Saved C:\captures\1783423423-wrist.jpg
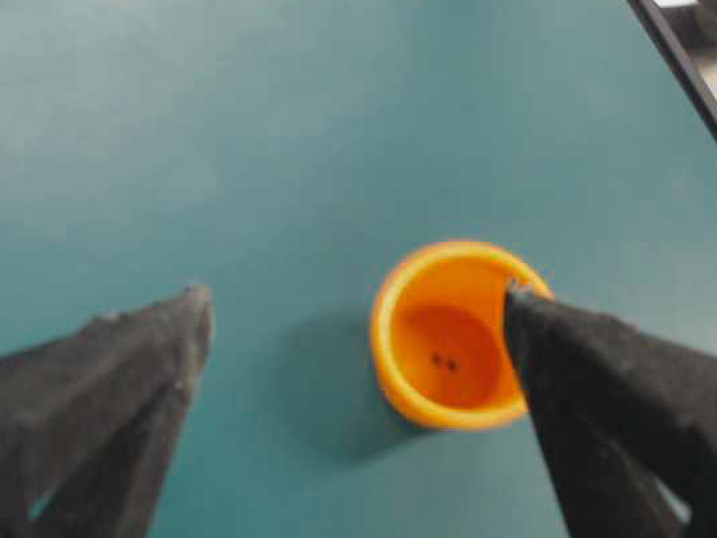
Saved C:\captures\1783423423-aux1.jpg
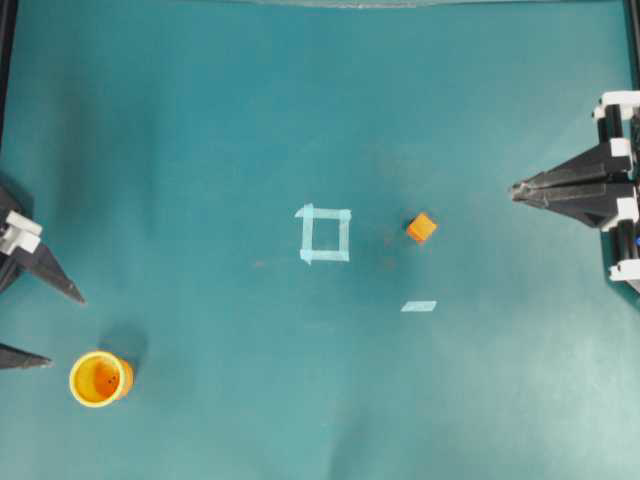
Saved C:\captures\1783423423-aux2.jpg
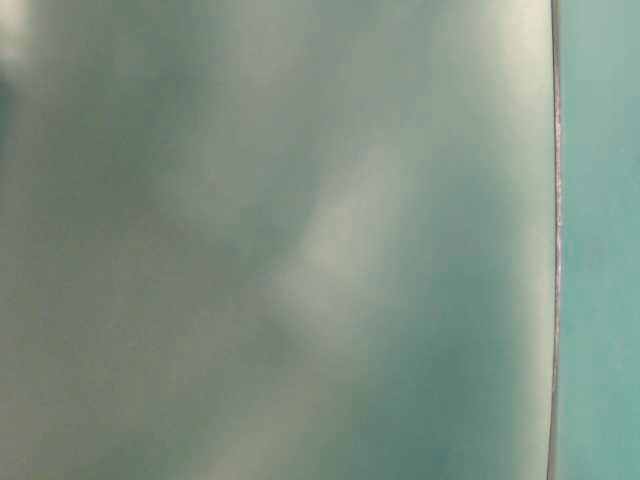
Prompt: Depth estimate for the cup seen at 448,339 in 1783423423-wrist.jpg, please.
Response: About 316 millimetres.

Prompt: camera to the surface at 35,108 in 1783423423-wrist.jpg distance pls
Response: About 361 millimetres.

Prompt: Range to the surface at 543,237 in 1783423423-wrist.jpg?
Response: About 351 millimetres.

